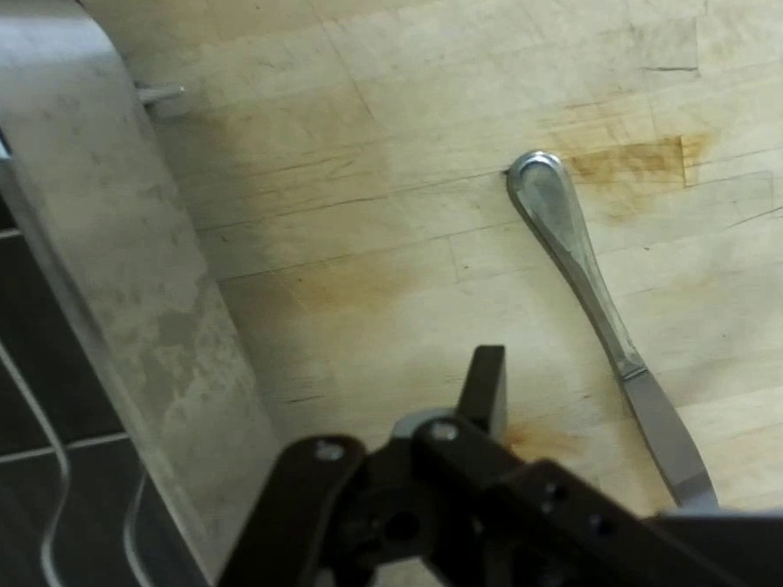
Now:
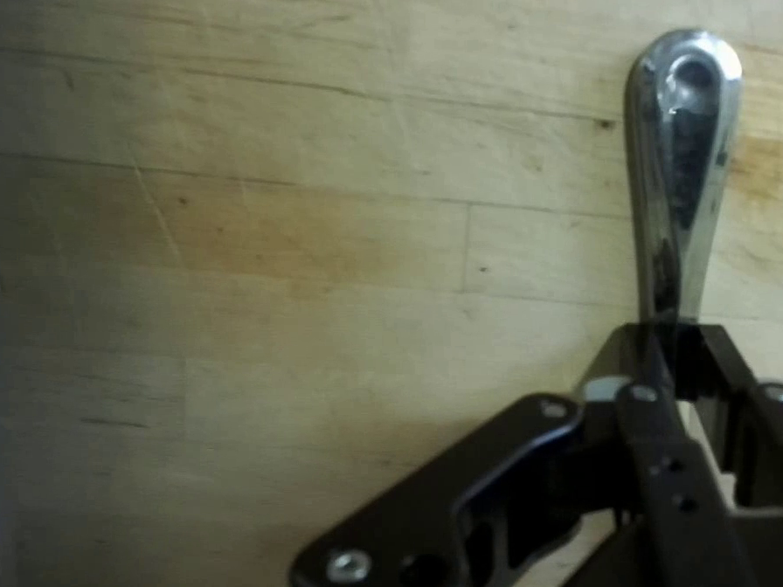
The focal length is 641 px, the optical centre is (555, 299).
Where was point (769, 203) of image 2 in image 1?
[612, 185]
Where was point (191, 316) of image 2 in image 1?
[324, 335]
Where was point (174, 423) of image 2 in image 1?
[333, 391]
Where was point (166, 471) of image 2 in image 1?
[338, 415]
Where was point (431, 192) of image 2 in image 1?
[425, 236]
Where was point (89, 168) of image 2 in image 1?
[248, 278]
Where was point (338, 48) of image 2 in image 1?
[351, 179]
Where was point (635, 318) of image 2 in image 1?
[557, 268]
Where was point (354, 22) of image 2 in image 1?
[355, 163]
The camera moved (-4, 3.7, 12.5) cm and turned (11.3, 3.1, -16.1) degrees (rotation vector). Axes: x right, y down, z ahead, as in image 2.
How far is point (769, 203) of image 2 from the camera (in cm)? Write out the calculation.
In image 1: (612, 185)
Lens distortion: small
With the camera's turn undone = (612, 185) rotated by (-11.3, -3.1, 16.1) degrees = (588, 326)
Disparity in x = 588 - 769 = -181 px
Pixels from centre = 588 - 555 = 33 px
Depth = (focal length · move right - pixels from centre · move ahead) / disparity = (641 · (-4) - 33 · 12.5) / (-181) = (-2564 - 412.5) / (-181) = -2976.5 / (-181) = 16.4 cm
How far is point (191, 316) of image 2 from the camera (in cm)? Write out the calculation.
In image 1: (324, 335)
Lens distortion: small
With the camera's turn undone = (324, 335) rotated by (-11.3, -3.1, 16.1) degrees = (260, 391)
Disparity in y = 391 - 316 = 75 px
Pixels from centre = 391 - 299 = 92 px
Depth = (focal length · move down - pixels from centre · move ahead) / disparity = (641 · 3.7 - 92 · 12.5) / 75 = (2371.7 - 1150) / 75 = 1221.7 / 75 = 16.3 cm
